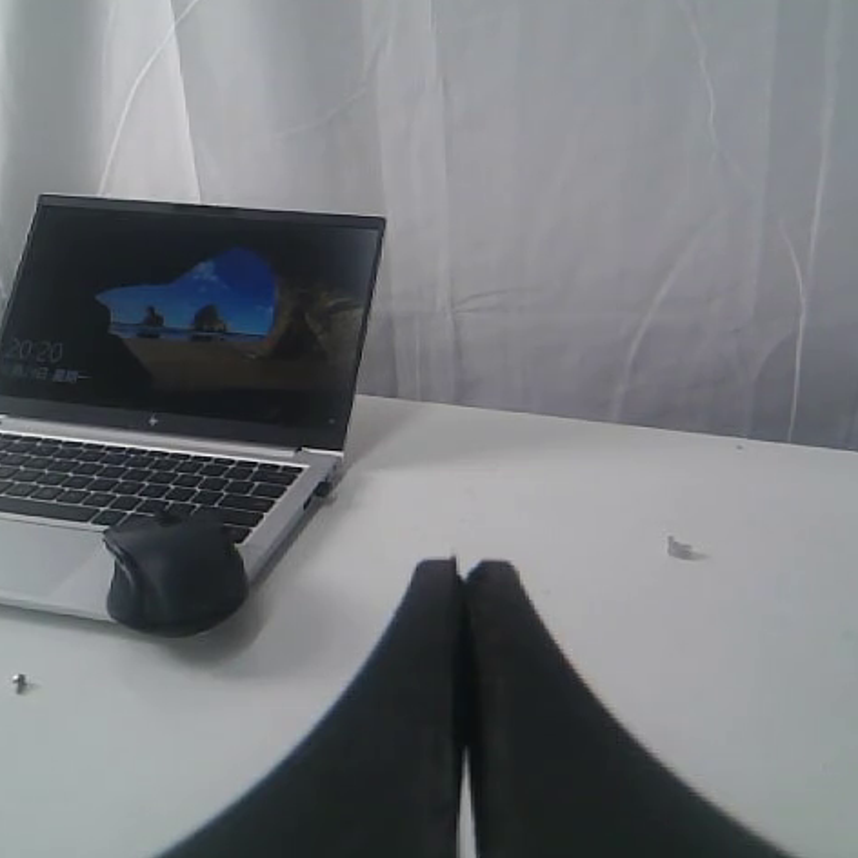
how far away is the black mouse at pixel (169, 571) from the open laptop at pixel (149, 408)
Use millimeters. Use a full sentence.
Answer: The distance of the open laptop at pixel (149, 408) from the black mouse at pixel (169, 571) is about 255 millimeters.
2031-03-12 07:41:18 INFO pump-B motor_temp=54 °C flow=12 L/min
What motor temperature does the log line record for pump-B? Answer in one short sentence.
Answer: The log records a motor temperature of 54 °C.
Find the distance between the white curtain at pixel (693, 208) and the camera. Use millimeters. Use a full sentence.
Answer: From where the picture was taken, the white curtain at pixel (693, 208) is about 768 millimeters away.
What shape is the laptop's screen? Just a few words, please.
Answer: A wide rectangle
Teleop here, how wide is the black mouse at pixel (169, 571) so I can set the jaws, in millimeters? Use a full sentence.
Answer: In reality, the black mouse at pixel (169, 571) is 68 millimeters wide.
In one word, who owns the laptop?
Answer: Unknown
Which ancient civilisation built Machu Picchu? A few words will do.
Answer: The Inca
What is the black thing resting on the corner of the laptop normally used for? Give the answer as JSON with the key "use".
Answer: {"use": "moving the pointer and clicking on a computer"}
